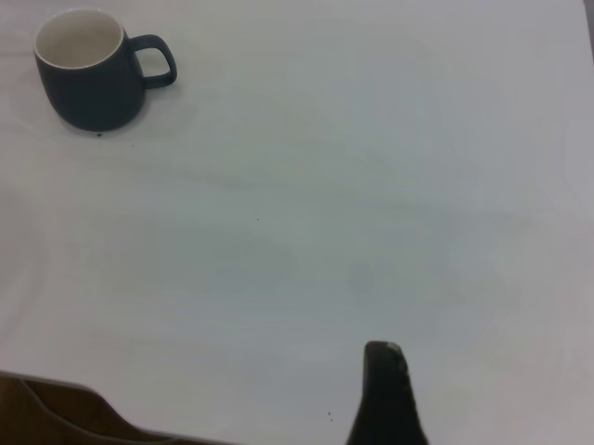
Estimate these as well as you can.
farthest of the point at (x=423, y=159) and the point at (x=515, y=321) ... The point at (x=423, y=159).
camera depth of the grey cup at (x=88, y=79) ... 0.51m.
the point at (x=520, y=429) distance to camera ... 0.45m.
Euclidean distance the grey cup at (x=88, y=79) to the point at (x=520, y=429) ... 0.47m.
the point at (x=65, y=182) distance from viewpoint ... 0.55m.
